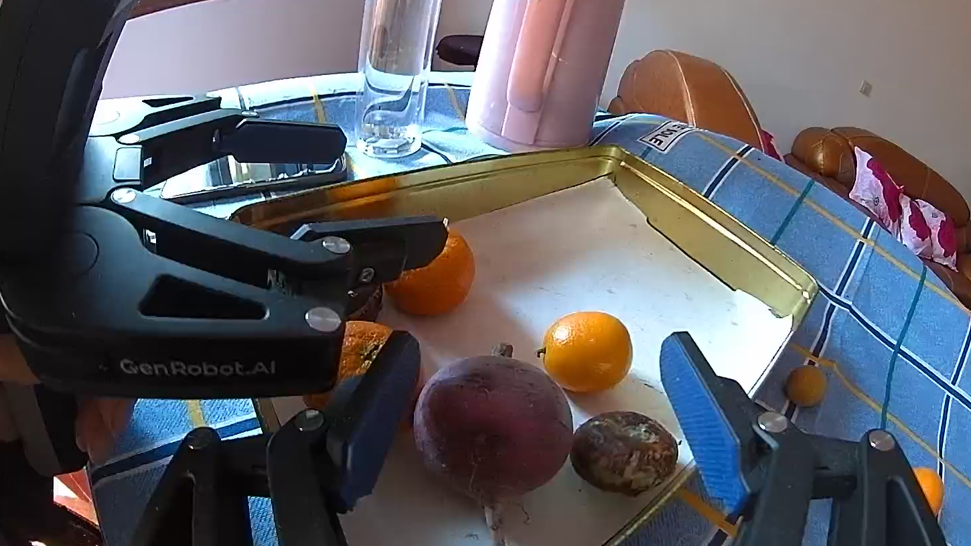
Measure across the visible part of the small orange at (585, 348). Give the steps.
Real size ≈ 3.7 cm
Edges: (575, 312), (598, 393)
Size in the image = √((598 - 575)² + (393 - 312)²) = 84 px
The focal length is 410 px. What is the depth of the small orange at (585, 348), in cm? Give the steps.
Depth = focal length · real size / size in the image = 410 · 3.7 / 84 = 18.1 cm
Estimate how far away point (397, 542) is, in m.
0.102
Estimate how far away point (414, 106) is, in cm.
33.5
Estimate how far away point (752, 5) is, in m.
1.926
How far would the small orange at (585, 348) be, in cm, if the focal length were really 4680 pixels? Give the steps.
Depth = focal length · real size / size in the image = 4680 · 3.7 / 84 = 206.1 cm
